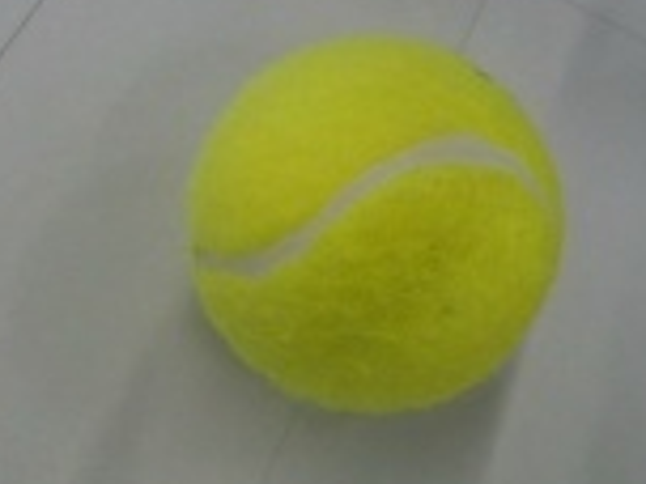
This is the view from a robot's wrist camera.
Q1. Say how much deeper the surface at (584, 137) sits than the surface at (503, 443). (Unit: m) Just the number.
A1. 0.033

Q2. How far away from the viewer does the surface at (6, 31) sit? (Unit: m) Just the number.
A2. 0.202

Q3. what is distance of the surface at (316, 469) to the camera
(Unit: m) Just the number.
A3. 0.186

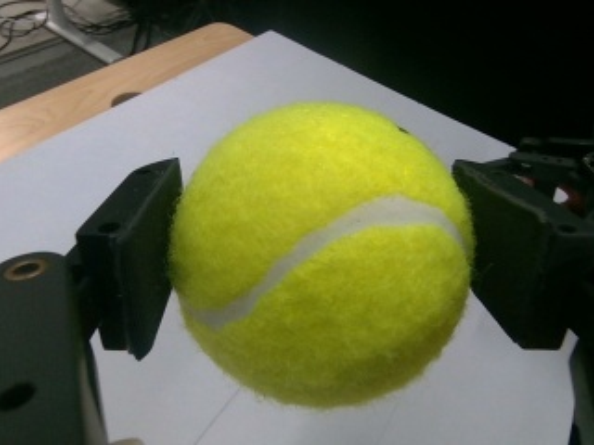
Q4. Say how much deeper the surface at (275, 19) sits than the surface at (166, 414). (Unit: m) Just the number.
A4. 1.168

Q5. How far away from the viewer does the surface at (557, 238) sit? (Unit: m) Just the number.
A5. 0.076

Q6. what is distance of the surface at (541, 228) to the camera
(Unit: m) Just the number.
A6. 0.080

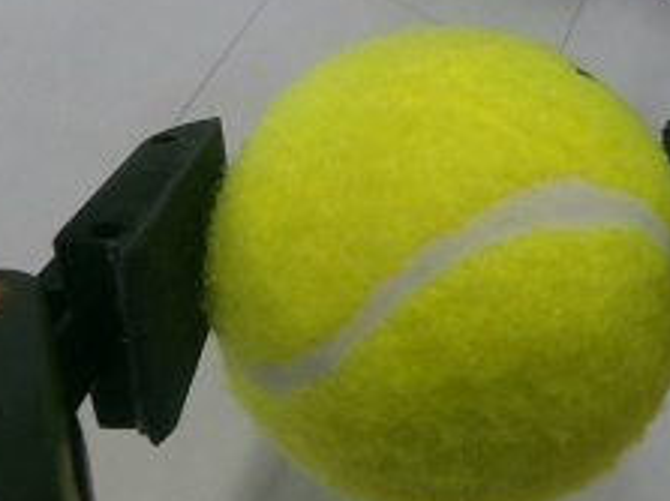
Q7. Say how much deeper the surface at (103, 451) sits than the surface at (157, 340). (Unit: m) Just the number.
A7. 0.069

Q8. How far away from the viewer does the surface at (31, 385) sit? (Unit: m) Just the number.
A8. 0.065

Q9. what is distance of the surface at (647, 262) to the camera
(Unit: m) Just the number.
A9. 0.076

